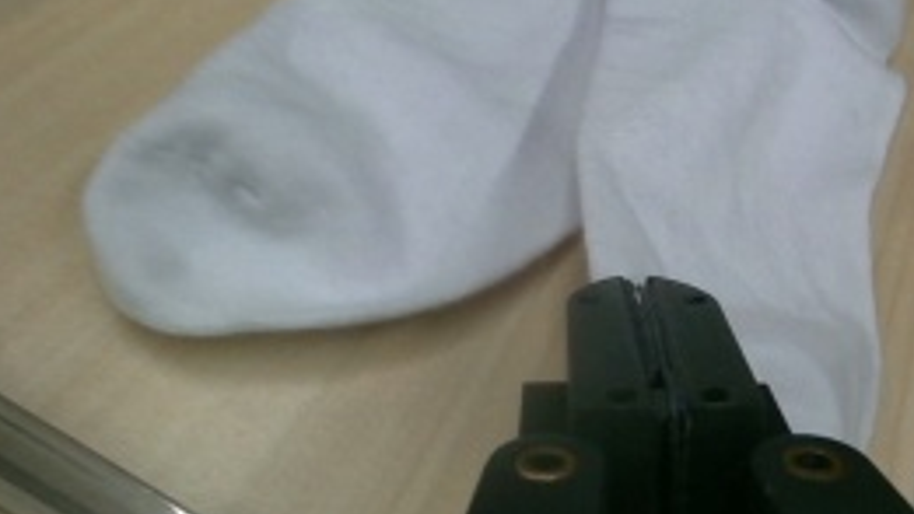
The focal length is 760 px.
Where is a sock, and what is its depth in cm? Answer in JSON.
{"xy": [337, 183], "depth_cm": 13.8}
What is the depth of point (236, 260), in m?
0.13
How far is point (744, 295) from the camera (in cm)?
14.8
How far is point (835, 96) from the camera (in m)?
0.19
